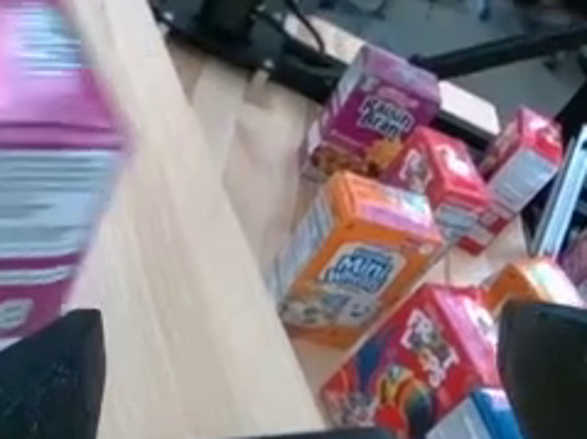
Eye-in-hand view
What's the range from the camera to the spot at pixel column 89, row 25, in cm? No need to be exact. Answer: 45cm
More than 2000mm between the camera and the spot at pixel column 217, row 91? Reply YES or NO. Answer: NO
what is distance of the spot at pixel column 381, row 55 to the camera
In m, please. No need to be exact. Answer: 0.69m
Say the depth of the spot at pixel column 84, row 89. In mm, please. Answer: 197mm
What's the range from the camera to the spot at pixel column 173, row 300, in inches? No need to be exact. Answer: 13in
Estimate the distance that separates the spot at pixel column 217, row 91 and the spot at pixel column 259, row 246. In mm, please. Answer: 208mm
